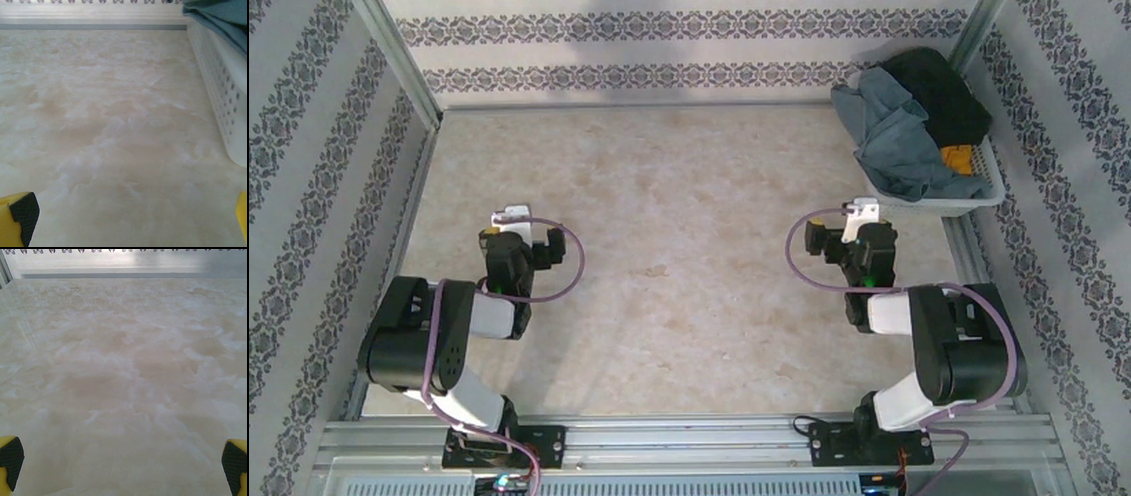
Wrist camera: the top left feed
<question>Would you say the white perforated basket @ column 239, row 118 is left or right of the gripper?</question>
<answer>right</answer>
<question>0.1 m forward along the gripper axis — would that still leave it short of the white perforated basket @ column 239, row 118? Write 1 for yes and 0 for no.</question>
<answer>0</answer>
